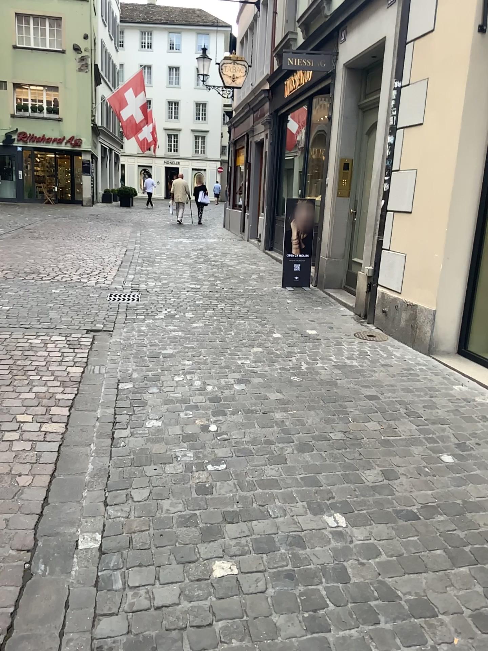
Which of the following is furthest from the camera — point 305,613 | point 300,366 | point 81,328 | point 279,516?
point 81,328

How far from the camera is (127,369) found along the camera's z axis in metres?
4.01

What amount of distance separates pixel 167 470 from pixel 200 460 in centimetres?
19

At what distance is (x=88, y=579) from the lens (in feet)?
6.27

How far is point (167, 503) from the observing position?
7.81 ft

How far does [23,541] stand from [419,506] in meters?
1.67

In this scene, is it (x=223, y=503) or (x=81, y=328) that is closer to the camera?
(x=223, y=503)

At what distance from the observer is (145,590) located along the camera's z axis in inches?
73.7

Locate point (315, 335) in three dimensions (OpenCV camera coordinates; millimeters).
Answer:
(662, 159, 4965)

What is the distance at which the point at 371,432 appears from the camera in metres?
3.17

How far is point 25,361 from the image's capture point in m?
4.00

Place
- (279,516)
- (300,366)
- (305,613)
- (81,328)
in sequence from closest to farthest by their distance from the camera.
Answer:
(305,613)
(279,516)
(300,366)
(81,328)

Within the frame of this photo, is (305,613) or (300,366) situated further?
(300,366)

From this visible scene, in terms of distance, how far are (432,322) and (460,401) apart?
1.09 metres

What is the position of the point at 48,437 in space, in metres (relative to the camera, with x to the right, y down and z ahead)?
(-1.05, 0.64, 2.92)

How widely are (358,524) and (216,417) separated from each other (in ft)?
4.05

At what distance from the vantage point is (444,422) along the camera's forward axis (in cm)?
332

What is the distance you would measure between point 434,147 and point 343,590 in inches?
149

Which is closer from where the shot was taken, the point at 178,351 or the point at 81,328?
the point at 178,351

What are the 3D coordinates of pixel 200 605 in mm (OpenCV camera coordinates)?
(-141, 958, 1810)

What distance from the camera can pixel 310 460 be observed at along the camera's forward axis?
2.82 meters

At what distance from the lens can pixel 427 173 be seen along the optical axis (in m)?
4.63

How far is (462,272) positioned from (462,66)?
1586mm
